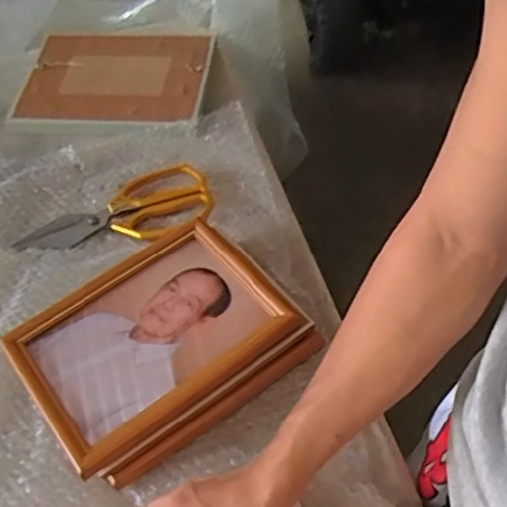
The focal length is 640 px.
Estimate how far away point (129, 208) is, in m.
0.716
